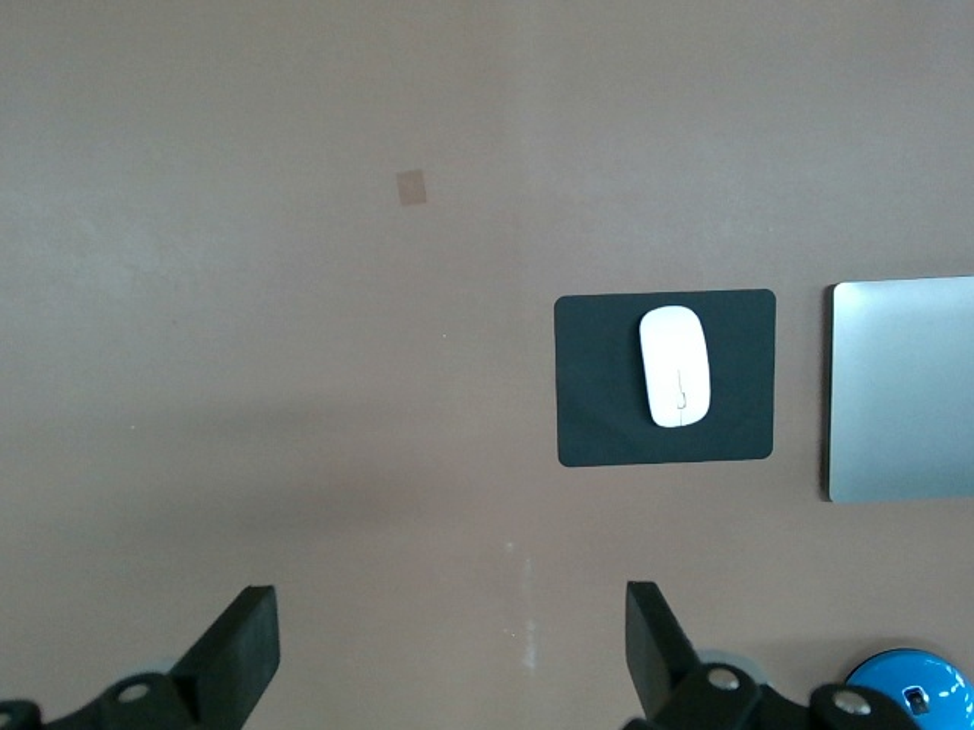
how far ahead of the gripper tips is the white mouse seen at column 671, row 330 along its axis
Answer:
About 0.378 meters
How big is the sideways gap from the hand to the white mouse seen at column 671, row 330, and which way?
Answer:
Right by 0.173 meters
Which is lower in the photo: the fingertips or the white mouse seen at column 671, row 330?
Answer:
The fingertips
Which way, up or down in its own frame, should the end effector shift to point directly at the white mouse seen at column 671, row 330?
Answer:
Up
